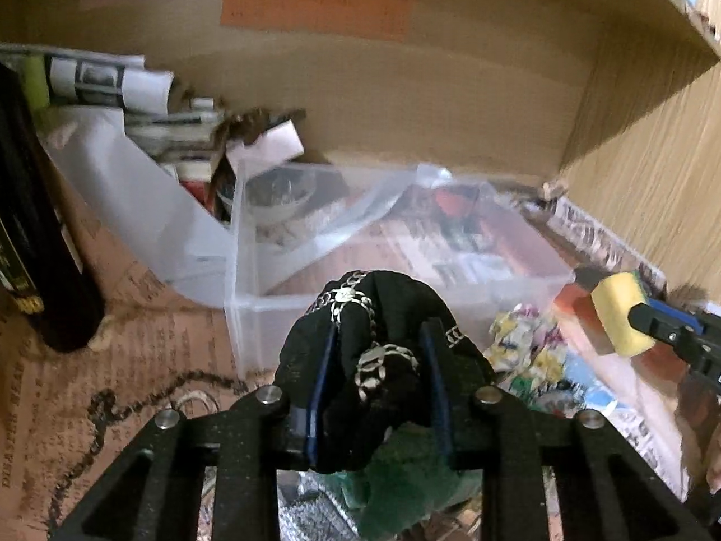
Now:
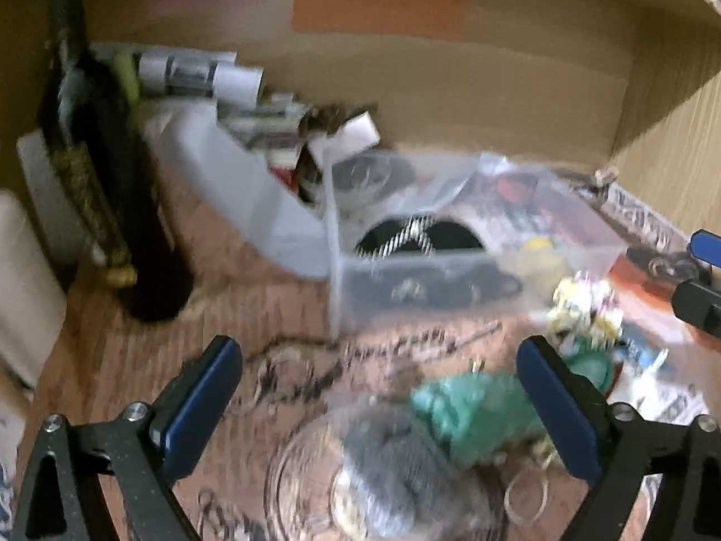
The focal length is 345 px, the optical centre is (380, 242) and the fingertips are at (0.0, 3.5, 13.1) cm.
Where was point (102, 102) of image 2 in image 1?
[1, 114]
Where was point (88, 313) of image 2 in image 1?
[6, 339]
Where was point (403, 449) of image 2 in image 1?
[310, 514]
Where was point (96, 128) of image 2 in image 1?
out of view
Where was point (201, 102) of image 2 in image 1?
[109, 111]
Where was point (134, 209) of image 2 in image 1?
[36, 234]
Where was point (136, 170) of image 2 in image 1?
[38, 189]
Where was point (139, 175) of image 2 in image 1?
[41, 194]
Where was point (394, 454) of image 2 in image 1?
[299, 518]
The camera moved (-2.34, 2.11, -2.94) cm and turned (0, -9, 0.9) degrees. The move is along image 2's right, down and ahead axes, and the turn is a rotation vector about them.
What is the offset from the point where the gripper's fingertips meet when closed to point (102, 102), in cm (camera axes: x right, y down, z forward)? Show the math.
In image 1: (1, 114)
Lens distortion: too large to triangulate
Depth by eye ≈ 15.6 cm
Right of the camera ≈ -18.2 cm
Down from the camera ≈ -9.1 cm
From the fingertips = (right, down, depth) − fingertips = (-18.2, -9.1, 15.6) − (0.0, 3.5, 13.1) = (-18.2, -12.6, 2.5) cm
If I closed now, would that point be between the fingertips? no
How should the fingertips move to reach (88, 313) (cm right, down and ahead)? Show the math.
In image 1: (6, 339)
Lens distortion: too large to triangulate
Depth by eye ≈ 20.8 cm
Right of the camera ≈ -24.6 cm
Down from the camera ≈ 6.0 cm
From the fingertips = (right, down, depth) − fingertips = (-24.6, 6.0, 20.8) − (0.0, 3.5, 13.1) = (-24.6, 2.5, 7.7) cm
If I closed now, would that point be between the fingertips? no
